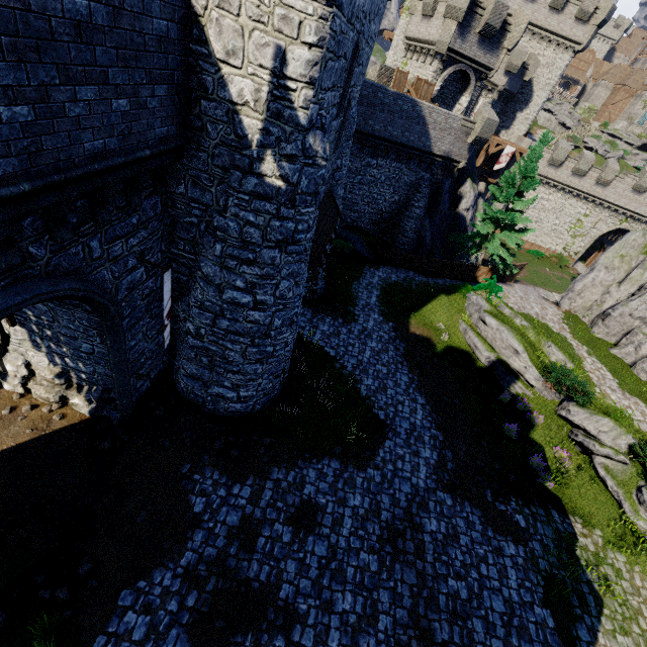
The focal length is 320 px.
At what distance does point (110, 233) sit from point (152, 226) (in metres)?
1.54

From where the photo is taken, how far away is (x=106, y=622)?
7391mm

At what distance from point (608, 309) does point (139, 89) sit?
88.5 ft

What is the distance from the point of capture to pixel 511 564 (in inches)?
421

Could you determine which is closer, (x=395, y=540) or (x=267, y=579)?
(x=267, y=579)

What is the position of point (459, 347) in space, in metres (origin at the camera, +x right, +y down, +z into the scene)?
(8.27, 1.44, 19.67)

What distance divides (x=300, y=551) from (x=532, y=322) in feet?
60.9

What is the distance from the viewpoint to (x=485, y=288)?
70.3ft

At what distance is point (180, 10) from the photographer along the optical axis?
6047 mm

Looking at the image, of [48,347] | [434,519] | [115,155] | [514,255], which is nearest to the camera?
[115,155]

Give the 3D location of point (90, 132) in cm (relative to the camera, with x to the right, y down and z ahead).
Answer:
(-368, -301, 511)

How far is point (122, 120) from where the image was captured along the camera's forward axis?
566 centimetres

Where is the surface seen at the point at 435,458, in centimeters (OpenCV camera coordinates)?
(460, 556, 1332)

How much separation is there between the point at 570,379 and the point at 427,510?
968cm

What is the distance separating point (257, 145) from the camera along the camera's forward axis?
7449mm

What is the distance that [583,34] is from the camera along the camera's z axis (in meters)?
34.9

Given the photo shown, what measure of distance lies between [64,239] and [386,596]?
1178cm

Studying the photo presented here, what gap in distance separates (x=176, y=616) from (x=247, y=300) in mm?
7974

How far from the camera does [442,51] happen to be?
23047 mm

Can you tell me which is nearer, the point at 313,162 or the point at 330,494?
the point at 313,162

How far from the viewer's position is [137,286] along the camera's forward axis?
29.1 ft

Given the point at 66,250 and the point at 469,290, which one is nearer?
the point at 66,250

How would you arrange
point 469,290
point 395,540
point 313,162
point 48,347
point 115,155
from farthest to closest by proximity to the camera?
point 469,290 → point 395,540 → point 48,347 → point 313,162 → point 115,155
